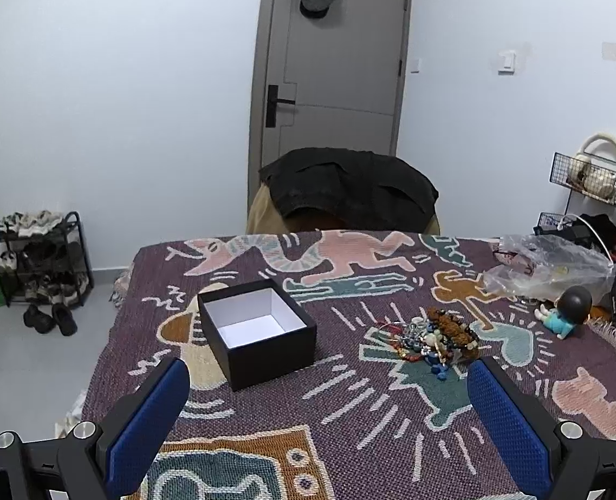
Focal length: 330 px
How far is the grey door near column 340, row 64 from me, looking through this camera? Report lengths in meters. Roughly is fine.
1.7 m.
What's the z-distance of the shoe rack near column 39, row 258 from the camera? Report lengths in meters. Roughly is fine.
1.4 m.
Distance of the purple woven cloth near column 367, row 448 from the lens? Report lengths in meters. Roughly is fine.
0.3 m.
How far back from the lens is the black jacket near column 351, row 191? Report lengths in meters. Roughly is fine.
0.9 m.
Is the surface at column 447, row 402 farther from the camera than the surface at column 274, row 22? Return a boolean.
False
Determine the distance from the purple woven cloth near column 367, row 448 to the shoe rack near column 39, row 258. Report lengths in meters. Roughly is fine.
1.9 m.
